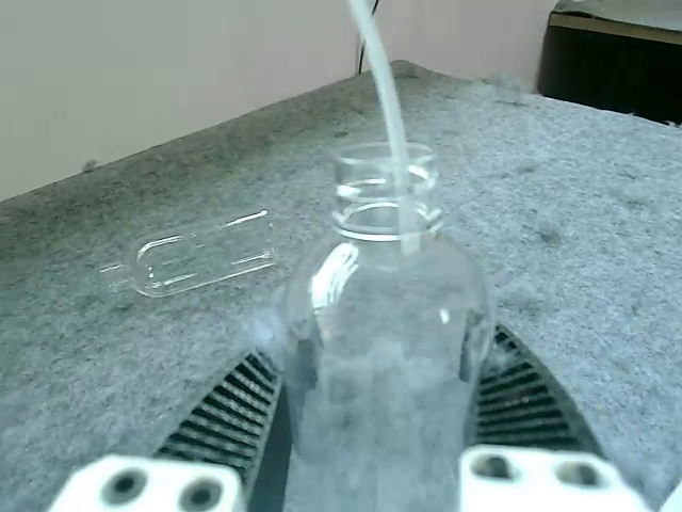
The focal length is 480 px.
camera depth of the surface at (x=131, y=444)	232 millimeters.
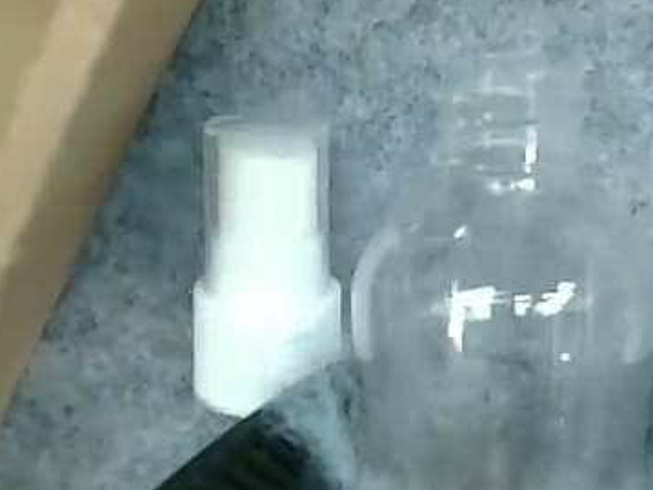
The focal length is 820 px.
camera depth of the surface at (x=441, y=50)	118 millimeters.
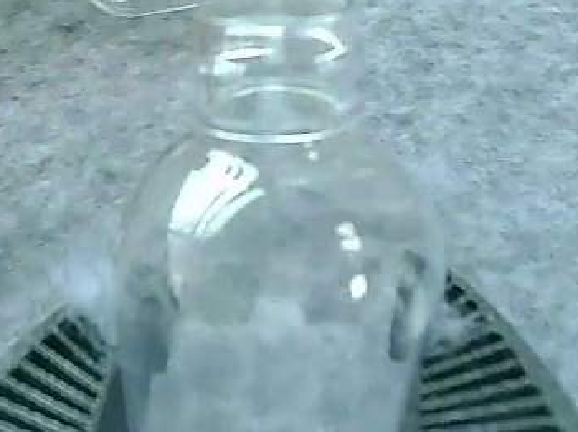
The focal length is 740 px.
camera depth of the surface at (x=544, y=101)	283 millimeters.
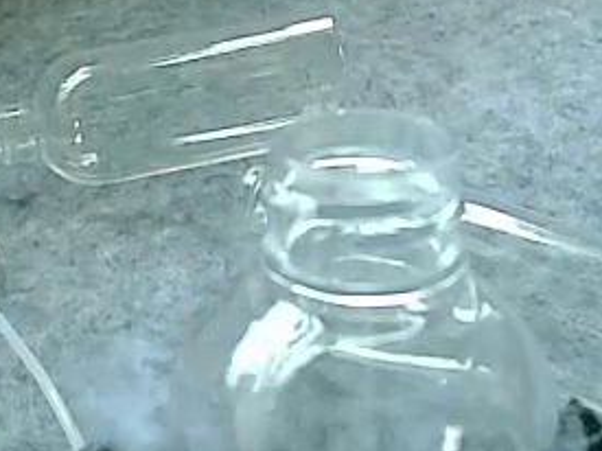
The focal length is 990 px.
camera depth of the surface at (x=171, y=204)	306 millimeters.
